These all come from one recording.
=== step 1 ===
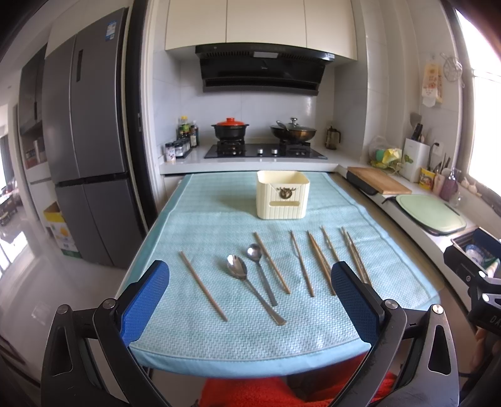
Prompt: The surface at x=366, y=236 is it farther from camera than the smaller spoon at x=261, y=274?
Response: yes

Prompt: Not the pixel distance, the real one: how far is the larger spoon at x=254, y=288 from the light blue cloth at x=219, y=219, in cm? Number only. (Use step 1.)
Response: 30.2

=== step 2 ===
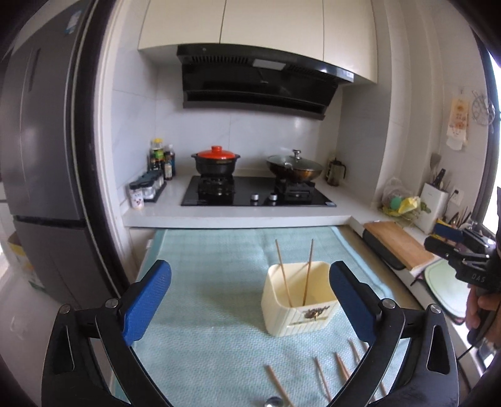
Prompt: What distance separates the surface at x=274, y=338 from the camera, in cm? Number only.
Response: 37.5

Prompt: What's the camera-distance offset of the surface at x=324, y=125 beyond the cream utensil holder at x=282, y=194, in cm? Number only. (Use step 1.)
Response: 88.8

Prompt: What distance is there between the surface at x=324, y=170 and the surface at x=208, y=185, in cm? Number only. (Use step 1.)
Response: 66.0

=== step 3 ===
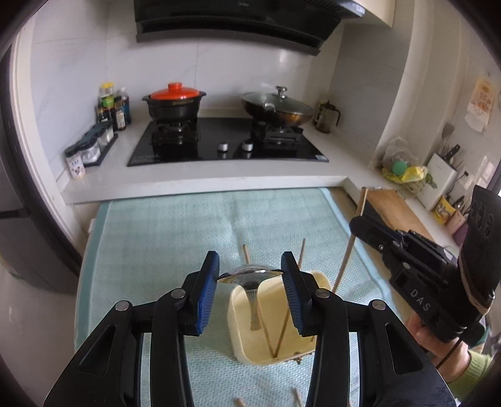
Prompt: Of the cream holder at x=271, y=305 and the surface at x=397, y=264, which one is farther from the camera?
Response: cream holder at x=271, y=305

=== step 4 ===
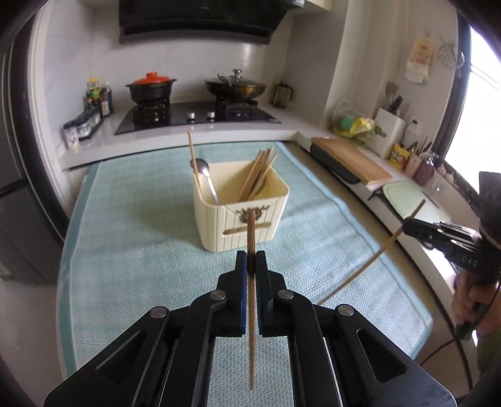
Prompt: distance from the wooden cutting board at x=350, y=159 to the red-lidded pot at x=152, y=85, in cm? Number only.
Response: 88.0

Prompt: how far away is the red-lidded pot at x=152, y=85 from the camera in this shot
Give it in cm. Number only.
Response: 64.6

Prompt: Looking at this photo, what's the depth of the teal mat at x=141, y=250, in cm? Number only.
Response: 34.6

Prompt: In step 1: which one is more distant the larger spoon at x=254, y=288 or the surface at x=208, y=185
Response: surface at x=208, y=185

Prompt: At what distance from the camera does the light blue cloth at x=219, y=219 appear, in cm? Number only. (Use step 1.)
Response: 63.6

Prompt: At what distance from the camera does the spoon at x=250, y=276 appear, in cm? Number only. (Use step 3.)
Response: 11.0

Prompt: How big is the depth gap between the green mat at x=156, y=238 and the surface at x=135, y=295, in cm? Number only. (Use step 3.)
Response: 11.4

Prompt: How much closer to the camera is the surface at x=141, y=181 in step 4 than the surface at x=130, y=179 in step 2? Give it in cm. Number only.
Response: 25.6

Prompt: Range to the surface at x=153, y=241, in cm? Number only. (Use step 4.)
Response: 37.2

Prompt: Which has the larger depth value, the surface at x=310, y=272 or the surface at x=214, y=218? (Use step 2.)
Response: surface at x=214, y=218

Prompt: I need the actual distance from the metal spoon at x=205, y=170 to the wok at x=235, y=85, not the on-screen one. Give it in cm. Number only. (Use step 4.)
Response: 61.0

